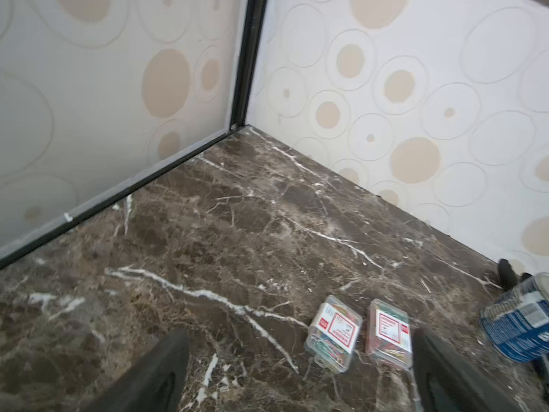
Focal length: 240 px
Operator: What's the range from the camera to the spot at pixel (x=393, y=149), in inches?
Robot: 21.0 in
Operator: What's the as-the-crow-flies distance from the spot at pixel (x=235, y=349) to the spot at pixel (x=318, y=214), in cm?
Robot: 26.2 cm
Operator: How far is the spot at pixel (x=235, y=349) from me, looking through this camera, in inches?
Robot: 10.4 in
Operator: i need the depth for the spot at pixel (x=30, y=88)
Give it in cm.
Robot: 27.2 cm
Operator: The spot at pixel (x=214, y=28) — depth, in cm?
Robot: 45.6 cm
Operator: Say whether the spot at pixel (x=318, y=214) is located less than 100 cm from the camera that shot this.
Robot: yes
